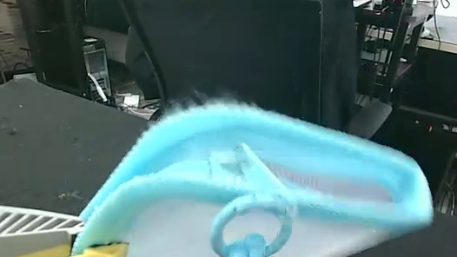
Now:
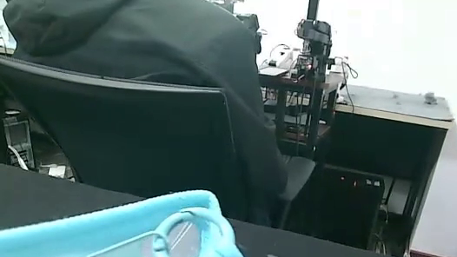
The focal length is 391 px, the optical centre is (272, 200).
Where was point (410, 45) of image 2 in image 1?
out of view
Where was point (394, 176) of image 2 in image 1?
out of view
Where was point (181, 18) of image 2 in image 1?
out of view
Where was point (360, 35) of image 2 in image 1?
out of view
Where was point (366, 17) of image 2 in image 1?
out of view
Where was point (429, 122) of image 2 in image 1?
out of view
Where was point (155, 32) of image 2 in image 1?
out of view
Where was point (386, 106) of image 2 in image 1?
out of view
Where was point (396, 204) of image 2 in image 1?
out of view
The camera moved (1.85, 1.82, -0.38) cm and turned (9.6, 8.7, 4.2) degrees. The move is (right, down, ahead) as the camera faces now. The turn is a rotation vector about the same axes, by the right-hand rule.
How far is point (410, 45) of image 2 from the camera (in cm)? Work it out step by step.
Same point in image 1: out of view, so can't triangulate
Estimated depth: about 151.7 cm
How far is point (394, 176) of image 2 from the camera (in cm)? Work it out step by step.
Same point in image 1: out of view, so can't triangulate
Estimated depth: about 162.4 cm
